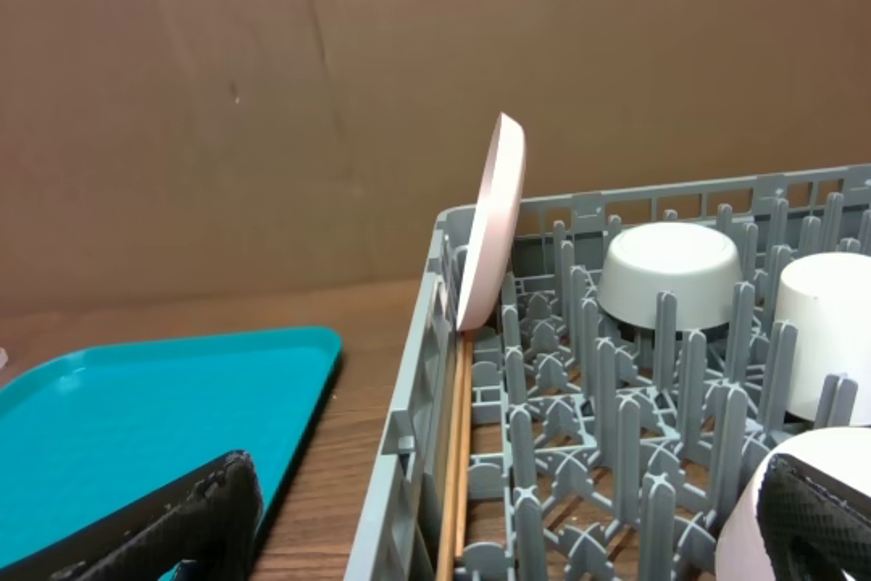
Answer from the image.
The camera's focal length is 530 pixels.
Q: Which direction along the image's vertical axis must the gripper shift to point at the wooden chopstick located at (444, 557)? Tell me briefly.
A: Down, in its own frame.
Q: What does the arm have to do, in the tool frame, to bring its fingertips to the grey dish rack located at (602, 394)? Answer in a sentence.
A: Move 5.6 cm right, 11.7 cm down and 18.7 cm forward.
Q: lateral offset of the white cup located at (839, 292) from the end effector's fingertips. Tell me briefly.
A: 17.9 cm right, more or less.
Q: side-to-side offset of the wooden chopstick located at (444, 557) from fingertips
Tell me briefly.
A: Should be 3.0 cm left.
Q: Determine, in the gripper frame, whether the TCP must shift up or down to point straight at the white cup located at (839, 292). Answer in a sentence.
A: In the gripper frame, pointing straight at the white cup located at (839, 292) requires the gripper to move down.
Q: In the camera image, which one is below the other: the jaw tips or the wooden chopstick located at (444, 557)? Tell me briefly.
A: The wooden chopstick located at (444, 557) appears below the jaw tips in the camera image.
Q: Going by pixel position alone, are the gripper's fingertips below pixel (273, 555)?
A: No.
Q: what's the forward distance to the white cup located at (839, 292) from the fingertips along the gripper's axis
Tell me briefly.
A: Around 18.4 cm to go.
